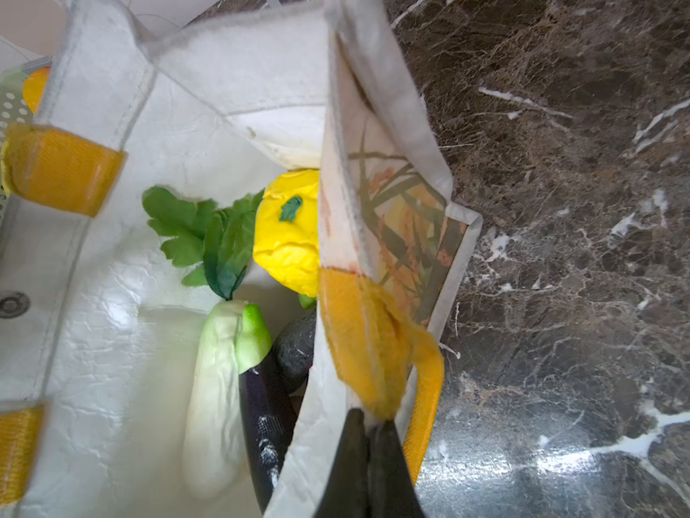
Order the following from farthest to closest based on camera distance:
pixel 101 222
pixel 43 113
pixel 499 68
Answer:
pixel 499 68 → pixel 101 222 → pixel 43 113

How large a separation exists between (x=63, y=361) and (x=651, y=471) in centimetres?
39.9

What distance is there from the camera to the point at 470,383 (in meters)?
0.238

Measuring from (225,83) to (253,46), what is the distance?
31 millimetres

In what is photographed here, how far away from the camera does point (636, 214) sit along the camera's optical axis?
0.667ft

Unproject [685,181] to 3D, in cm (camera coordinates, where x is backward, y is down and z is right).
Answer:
(-19.3, -5.4, 25.5)

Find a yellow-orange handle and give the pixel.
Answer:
[359, 331]

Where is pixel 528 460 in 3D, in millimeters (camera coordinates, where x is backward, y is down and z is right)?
(-215, 148, 144)

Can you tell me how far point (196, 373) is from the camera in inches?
8.71

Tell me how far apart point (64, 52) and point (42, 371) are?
0.564ft

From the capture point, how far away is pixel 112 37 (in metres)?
0.125

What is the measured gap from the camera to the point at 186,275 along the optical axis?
223mm

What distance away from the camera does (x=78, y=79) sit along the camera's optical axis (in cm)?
13.2

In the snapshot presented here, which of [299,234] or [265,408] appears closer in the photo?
[299,234]

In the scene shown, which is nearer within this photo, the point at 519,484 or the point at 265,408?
the point at 265,408

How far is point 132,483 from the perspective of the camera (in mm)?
212

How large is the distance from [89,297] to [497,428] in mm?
306

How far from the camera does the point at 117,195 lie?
177 mm
